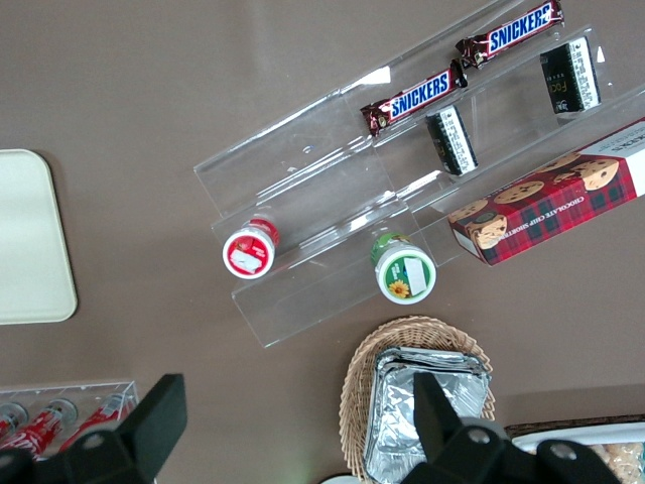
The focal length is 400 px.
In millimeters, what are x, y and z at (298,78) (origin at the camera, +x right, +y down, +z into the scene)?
(-39, -213, 529)

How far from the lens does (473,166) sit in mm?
464

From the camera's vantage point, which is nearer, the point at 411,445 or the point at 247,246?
the point at 247,246

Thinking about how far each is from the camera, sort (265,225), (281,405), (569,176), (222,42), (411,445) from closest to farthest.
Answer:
(569,176)
(265,225)
(222,42)
(411,445)
(281,405)

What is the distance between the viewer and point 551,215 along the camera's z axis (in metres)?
0.364

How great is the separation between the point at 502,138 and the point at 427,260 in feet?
0.946

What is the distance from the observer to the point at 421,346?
603mm

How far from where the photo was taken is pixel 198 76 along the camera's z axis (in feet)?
1.725

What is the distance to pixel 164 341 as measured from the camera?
2.013 feet

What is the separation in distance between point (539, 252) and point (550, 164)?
17.8 centimetres

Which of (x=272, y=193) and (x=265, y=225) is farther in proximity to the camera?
(x=272, y=193)

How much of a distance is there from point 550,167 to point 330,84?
287 mm

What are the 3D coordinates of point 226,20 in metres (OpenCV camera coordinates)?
(-0.131, -0.279, 0.513)

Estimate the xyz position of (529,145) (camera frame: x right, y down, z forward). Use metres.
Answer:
(0.270, -0.126, 0.541)

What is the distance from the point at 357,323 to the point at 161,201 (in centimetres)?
33.6

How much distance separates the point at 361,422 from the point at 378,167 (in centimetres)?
38.7

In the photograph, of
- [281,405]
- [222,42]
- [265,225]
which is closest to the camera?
[265,225]

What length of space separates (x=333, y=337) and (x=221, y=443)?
0.262 m

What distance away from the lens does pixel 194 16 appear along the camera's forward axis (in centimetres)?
51.1

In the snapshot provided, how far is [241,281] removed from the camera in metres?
0.569

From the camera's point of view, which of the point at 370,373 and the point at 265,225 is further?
the point at 370,373

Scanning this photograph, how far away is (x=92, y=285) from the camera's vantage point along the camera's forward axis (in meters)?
0.591

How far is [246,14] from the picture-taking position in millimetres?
512
